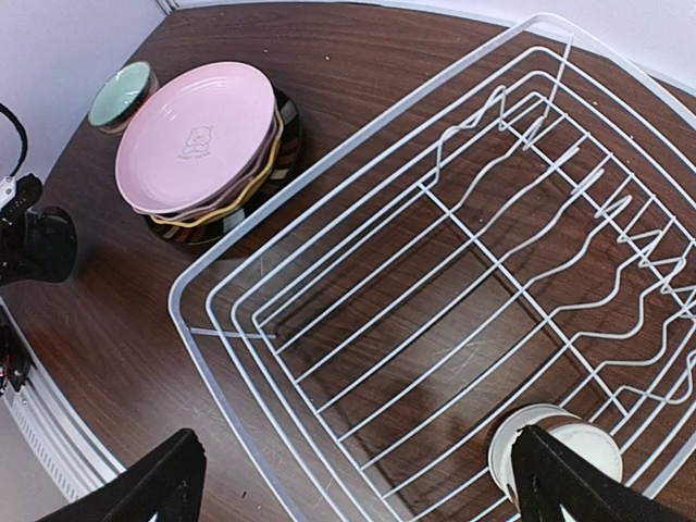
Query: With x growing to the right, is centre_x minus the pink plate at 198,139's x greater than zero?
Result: yes
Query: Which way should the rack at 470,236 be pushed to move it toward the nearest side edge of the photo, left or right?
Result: right
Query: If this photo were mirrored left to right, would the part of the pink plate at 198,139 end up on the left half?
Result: no
